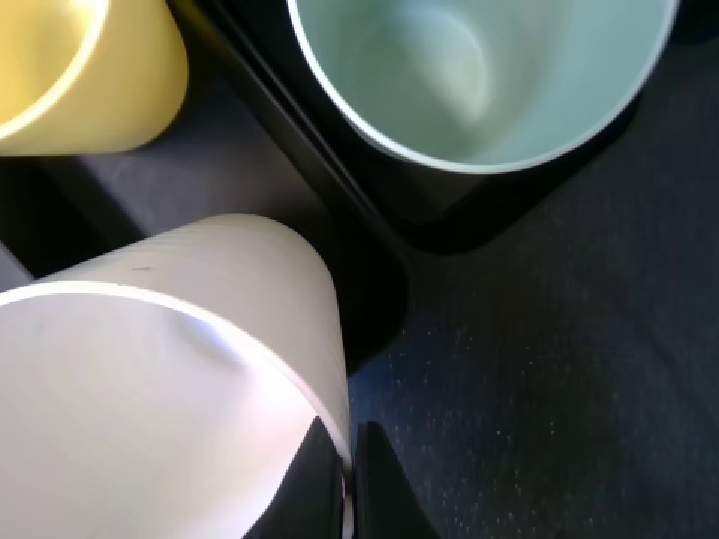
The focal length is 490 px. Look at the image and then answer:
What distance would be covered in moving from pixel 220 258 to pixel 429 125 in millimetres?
101

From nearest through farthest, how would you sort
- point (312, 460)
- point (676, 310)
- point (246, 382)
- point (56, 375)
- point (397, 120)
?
point (312, 460)
point (56, 375)
point (246, 382)
point (397, 120)
point (676, 310)

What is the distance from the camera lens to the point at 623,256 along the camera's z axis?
18.7 cm

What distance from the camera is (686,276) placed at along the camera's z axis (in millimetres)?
190

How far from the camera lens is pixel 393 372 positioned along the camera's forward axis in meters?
0.188

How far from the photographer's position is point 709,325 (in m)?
0.193

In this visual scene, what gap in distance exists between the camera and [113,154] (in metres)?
0.167

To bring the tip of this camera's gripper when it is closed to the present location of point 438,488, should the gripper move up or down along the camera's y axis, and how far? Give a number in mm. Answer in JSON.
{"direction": "down", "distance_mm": 57}

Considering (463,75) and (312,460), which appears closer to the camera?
(312,460)

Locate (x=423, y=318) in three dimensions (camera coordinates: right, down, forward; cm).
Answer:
(2.4, 1.8, 18.5)

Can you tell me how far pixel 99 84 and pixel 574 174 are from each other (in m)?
0.155

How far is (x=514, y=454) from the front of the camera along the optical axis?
0.196 meters

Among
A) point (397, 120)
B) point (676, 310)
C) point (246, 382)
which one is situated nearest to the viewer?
point (246, 382)

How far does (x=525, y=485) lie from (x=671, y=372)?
7.3 centimetres

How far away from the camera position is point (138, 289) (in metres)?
0.068

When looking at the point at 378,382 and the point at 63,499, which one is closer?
the point at 63,499

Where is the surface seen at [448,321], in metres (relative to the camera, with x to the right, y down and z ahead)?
(0.033, 0.020, 0.186)

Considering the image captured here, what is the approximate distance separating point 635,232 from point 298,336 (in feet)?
0.506

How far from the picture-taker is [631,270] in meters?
0.188

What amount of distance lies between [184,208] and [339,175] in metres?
0.056

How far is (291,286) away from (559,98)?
82 mm

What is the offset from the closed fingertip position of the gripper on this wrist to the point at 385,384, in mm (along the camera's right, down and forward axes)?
(13, 13, 90)

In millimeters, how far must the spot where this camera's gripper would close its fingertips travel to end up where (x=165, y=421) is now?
54

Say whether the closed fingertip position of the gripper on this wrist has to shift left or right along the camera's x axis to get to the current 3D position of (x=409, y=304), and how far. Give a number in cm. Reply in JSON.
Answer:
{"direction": "right", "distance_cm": 2.1}

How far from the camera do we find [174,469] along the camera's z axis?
0.116 meters

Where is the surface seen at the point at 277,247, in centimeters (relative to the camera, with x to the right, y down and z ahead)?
(-2.2, -0.6, 13.1)
